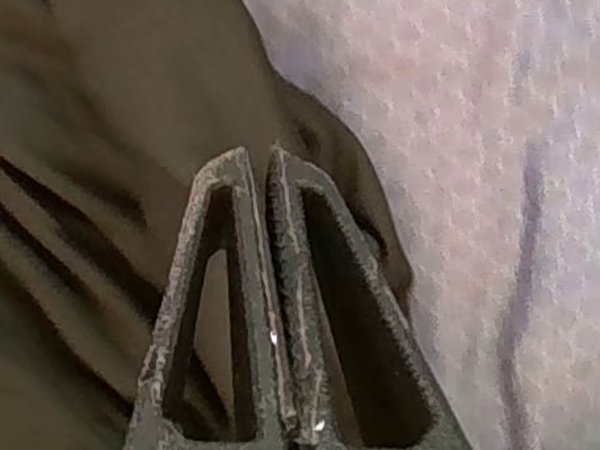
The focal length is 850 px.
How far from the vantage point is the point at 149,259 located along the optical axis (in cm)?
24.4

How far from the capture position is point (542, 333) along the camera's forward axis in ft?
0.800

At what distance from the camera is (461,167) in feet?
0.792

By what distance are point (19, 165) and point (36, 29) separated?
4.1 cm

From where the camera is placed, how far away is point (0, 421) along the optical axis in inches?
10.02

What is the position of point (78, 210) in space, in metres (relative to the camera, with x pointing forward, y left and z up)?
(0.249, 0.067, 0.005)

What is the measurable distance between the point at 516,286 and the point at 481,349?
0.067 ft

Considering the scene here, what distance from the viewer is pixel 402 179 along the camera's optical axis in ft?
0.802

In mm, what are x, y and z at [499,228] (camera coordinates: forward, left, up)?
(242, -54, -1)

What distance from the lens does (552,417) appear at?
0.247 m

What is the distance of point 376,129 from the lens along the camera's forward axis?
243 millimetres

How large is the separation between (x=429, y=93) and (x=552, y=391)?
0.089 m

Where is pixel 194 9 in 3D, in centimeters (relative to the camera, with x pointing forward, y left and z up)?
(20.8, 2.7, 5.4)

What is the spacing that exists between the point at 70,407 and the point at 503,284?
0.440 ft

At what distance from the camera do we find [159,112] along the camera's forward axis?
8.16 inches

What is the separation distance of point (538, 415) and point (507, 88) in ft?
0.299

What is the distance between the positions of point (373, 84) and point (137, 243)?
82 mm

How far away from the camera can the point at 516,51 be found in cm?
23.4
